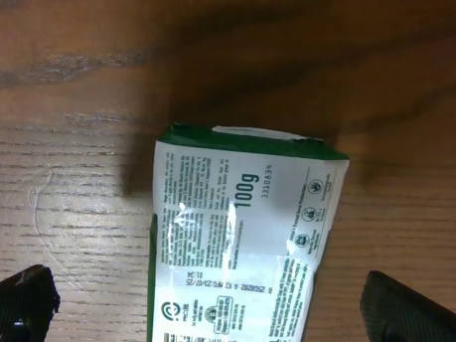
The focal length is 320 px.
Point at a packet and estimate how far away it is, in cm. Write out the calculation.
Location: (249, 180)
Endpoints: (151, 240), (323, 249)
Apparent size = √((323 - 151)² + (249 - 240)²) = 172 px
True size ≈ 5.3 cm
Distance from the camera = focal length · true size / apparent size = 320 · 5.3 / 172 = 9.9 cm
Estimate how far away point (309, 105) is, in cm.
11.1
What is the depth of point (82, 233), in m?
0.131
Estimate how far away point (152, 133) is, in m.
0.117
